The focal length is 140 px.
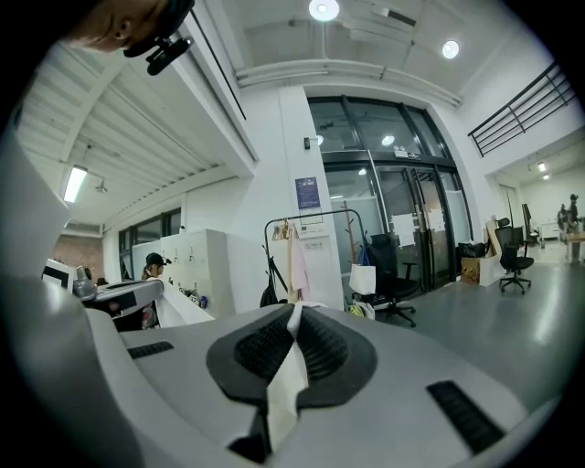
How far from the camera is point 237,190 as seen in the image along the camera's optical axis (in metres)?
1.985

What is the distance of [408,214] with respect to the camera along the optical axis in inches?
83.92

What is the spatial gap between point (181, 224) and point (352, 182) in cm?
313.7

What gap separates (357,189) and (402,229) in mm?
1092

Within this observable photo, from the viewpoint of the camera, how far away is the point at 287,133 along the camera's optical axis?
200.6 cm

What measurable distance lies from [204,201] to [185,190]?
482mm

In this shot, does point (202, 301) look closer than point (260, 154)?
Yes

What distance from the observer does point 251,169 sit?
187.6cm

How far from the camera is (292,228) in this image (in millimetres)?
1387

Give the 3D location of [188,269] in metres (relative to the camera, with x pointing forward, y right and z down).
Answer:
(1.480, -1.364, 0.432)

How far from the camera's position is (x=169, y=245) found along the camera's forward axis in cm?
153.0

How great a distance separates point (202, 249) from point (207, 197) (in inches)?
39.21

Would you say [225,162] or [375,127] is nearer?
[225,162]

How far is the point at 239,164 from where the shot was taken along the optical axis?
164.2 cm

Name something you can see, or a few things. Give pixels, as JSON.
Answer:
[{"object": "rack", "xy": [315, 215]}]

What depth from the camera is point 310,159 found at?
1.934 metres

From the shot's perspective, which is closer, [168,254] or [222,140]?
[222,140]

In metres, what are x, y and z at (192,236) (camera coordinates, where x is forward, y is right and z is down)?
(1.507, -1.303, 0.012)
